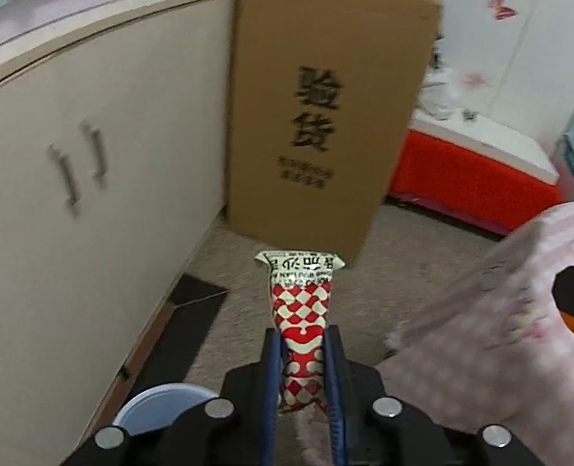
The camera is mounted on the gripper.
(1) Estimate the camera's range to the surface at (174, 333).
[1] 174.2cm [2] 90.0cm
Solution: 2
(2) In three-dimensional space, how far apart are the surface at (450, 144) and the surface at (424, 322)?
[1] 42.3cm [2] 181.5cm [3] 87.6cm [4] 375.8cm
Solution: 3
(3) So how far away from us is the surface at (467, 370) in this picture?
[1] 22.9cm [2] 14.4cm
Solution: 1
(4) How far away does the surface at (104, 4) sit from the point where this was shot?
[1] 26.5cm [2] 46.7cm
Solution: 2
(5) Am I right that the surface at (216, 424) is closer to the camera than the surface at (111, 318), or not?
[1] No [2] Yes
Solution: 2
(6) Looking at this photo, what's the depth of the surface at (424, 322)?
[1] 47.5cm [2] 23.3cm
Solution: 1
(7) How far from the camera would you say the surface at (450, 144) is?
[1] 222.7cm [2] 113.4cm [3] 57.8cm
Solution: 2
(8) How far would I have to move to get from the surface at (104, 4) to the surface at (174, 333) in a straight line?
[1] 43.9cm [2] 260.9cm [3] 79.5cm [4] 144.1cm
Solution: 3
